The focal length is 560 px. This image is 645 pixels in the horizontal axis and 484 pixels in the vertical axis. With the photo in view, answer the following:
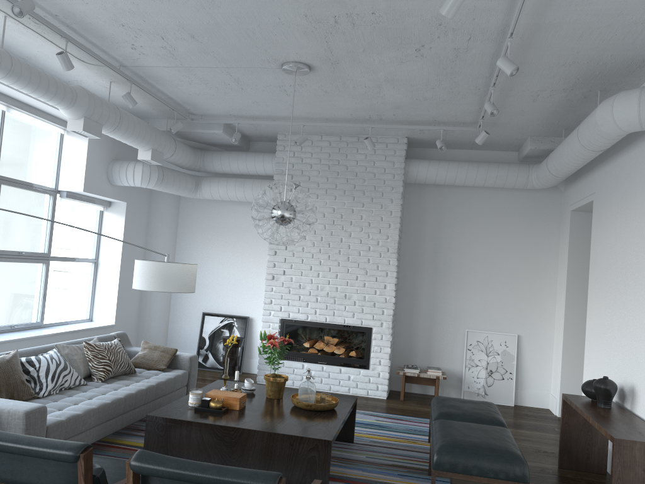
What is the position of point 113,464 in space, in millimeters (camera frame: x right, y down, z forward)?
(-1177, 1247, 3138)

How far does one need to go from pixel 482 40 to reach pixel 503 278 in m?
3.90

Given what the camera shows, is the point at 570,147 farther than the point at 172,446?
Yes

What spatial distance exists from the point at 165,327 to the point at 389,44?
210 inches

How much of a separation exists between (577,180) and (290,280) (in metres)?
3.60

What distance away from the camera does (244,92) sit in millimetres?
5657

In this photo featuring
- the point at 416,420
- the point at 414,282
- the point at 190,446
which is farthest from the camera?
the point at 414,282

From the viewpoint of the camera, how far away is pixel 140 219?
25.0 feet

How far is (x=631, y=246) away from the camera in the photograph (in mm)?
4570

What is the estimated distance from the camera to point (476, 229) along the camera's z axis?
23.8 feet

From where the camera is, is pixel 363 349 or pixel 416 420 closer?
pixel 416 420

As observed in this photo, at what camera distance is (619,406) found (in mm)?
4389

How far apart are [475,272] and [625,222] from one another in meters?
2.62

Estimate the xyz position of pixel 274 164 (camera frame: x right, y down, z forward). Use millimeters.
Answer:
(-613, -1003, 7202)

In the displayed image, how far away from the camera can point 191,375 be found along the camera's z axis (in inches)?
219

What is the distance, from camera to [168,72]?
17.2 feet

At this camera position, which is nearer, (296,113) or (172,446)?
(172,446)

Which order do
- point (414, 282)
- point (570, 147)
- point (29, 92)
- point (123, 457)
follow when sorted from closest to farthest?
point (123, 457) → point (29, 92) → point (570, 147) → point (414, 282)

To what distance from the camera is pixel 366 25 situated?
3901mm

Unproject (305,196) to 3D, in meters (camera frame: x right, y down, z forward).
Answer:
(-0.14, -0.38, 4.72)

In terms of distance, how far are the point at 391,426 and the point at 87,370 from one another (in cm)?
289

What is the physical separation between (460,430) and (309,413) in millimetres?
1123

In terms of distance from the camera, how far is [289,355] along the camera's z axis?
701 cm
